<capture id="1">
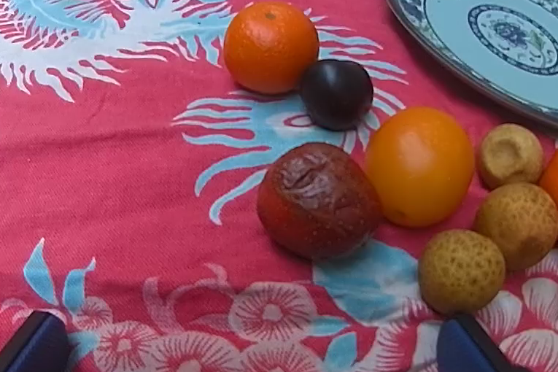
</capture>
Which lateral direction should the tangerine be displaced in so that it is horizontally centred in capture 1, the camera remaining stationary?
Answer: left
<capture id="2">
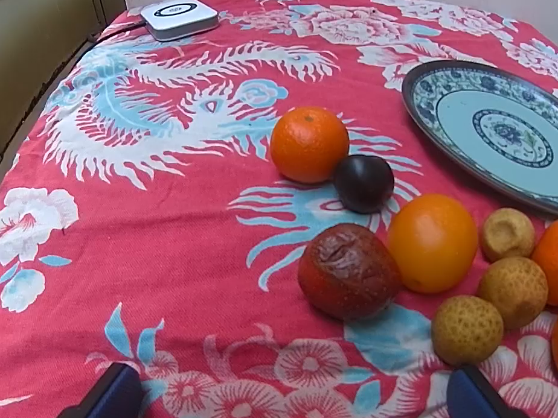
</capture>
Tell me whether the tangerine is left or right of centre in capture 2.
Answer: right
